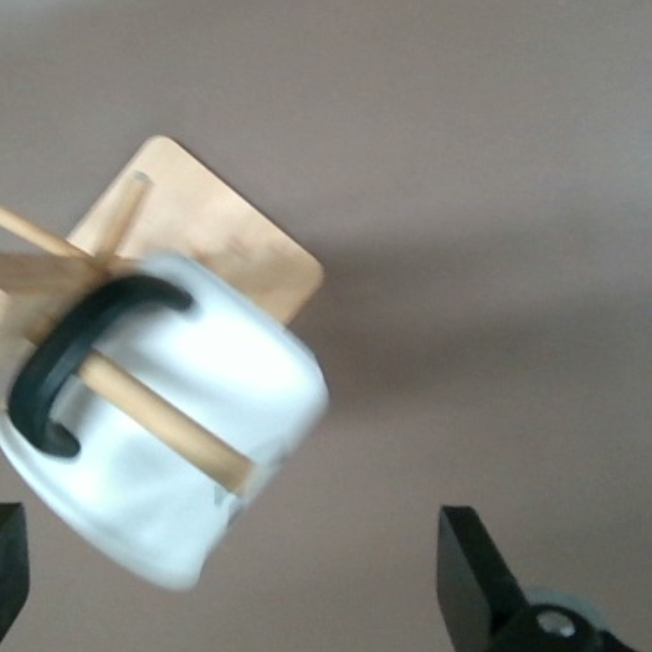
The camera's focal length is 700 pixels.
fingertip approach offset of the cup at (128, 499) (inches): 2.1
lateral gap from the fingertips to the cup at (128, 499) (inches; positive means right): -1.4
